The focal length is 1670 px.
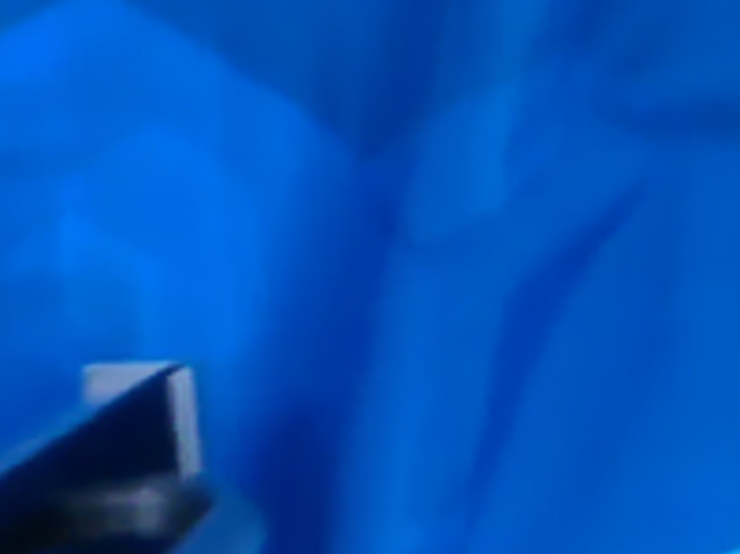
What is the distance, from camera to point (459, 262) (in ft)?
1.27

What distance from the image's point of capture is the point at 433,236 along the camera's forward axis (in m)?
0.39

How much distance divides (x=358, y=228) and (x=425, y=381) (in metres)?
0.04

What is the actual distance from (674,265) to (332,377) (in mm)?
89

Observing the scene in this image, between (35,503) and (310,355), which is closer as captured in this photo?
(35,503)

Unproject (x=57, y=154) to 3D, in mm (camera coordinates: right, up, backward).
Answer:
(-79, 31, -424)

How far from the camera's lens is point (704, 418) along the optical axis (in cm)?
40.3

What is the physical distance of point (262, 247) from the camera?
41.8 cm

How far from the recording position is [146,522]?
0.35 meters

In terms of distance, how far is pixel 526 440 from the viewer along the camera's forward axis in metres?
0.41

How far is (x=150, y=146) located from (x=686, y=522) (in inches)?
6.33

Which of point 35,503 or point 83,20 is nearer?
point 35,503

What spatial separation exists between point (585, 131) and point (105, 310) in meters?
0.13

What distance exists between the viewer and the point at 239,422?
16.84 inches

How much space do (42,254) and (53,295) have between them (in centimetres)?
1.1

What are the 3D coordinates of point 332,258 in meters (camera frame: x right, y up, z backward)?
(-0.009, 0.005, -0.414)

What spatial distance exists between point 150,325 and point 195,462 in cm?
3.8

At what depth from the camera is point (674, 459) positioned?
15.99 inches

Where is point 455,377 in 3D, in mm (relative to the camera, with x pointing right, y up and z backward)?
(20, -24, -401)

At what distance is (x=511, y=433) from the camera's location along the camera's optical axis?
409mm
